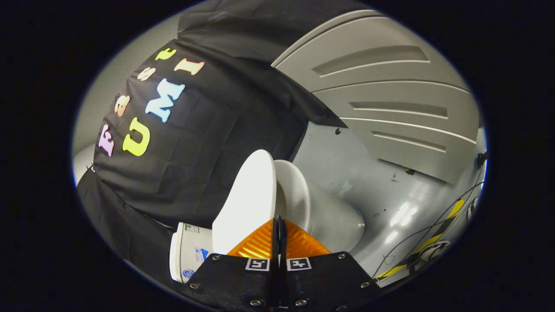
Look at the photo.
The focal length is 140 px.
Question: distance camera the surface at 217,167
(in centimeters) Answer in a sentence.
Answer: The z-distance from the camera to the surface at 217,167 is 99.6 centimeters.

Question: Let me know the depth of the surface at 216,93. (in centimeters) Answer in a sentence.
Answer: Looking through the camera, the surface at 216,93 is about 88.5 centimeters away.

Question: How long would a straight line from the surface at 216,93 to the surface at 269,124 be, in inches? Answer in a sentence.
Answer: A straight line from the surface at 216,93 to the surface at 269,124 would be 20.3 inches long.

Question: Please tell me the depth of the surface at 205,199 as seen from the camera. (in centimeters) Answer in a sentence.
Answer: The camera is separated from the surface at 205,199 by 98.7 centimeters.

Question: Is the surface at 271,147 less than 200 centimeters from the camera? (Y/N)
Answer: Y

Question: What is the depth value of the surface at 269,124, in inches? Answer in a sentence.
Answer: The surface at 269,124 is at a depth of 42.6 inches.

